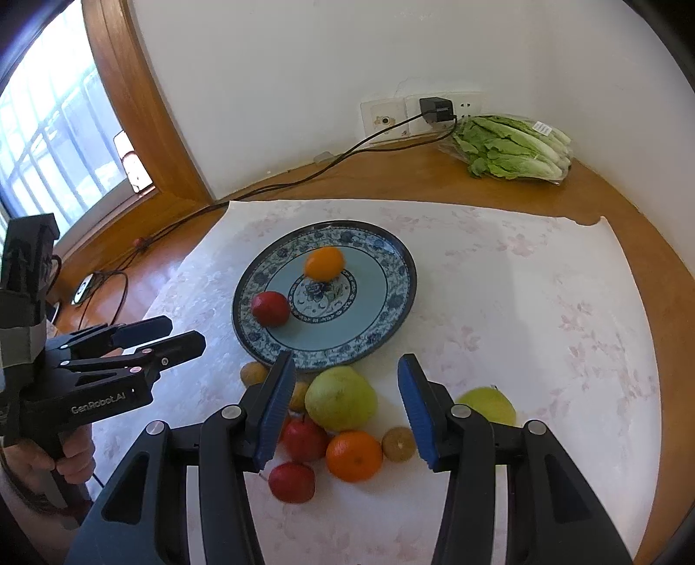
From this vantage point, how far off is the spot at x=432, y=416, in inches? The spot at x=432, y=416 has a depth from the camera of 3.0 in.
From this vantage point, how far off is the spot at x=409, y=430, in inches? The spot at x=409, y=430 has a depth from the camera of 6.0 in.
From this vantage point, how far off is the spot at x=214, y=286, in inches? The spot at x=214, y=286 has a depth from the camera of 11.9 in.
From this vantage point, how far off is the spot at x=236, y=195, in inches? The spot at x=236, y=195 has a depth from the camera of 18.4 in.
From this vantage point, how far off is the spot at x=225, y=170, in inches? The spot at x=225, y=170 has a depth from the camera of 17.5 in.
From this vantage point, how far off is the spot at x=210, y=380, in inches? The spot at x=210, y=380 has a depth from the camera of 8.7 in.
